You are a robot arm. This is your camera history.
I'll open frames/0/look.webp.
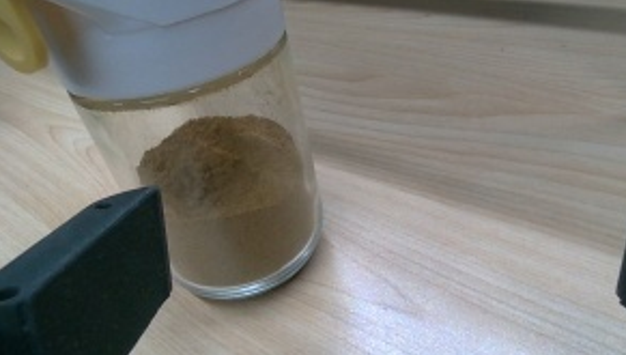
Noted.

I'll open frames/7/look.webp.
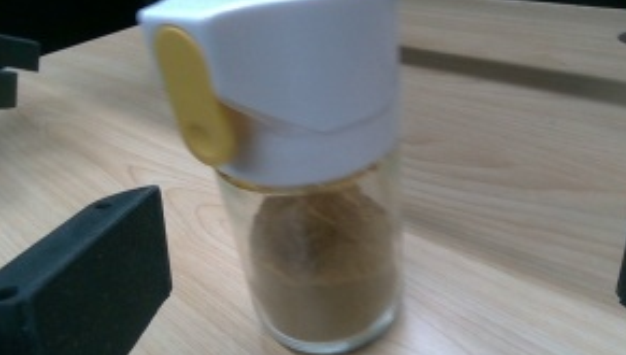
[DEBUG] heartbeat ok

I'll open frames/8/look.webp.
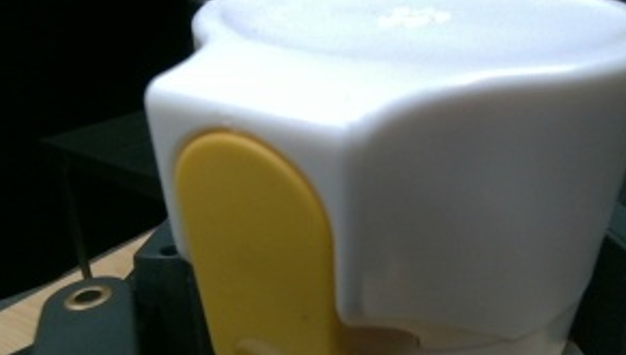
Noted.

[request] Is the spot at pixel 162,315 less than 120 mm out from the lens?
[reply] yes
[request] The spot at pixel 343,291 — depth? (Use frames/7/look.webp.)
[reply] around 144 mm
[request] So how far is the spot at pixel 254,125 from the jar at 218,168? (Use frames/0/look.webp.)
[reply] around 14 mm
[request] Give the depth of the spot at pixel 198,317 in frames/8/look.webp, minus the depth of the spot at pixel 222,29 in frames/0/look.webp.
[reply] -24 mm
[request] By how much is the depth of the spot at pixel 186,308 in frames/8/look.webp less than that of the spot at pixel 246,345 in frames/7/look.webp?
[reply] 99 mm
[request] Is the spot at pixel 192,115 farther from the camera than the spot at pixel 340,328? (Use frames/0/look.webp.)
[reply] no
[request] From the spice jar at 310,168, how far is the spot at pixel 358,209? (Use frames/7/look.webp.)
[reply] around 22 mm
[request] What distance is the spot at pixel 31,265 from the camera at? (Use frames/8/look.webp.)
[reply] around 1217 mm
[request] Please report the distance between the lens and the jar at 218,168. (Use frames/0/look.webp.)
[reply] around 117 mm
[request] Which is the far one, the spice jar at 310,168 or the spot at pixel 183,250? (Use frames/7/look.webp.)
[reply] the spot at pixel 183,250
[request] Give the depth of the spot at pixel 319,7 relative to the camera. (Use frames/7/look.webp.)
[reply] around 94 mm
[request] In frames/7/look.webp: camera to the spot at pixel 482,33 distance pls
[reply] around 436 mm
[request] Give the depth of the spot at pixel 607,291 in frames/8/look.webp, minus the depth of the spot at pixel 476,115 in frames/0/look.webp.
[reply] -148 mm
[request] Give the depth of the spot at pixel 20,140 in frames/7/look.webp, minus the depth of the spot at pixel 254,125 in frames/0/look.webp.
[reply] 219 mm
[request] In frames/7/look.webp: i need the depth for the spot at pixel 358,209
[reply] around 128 mm
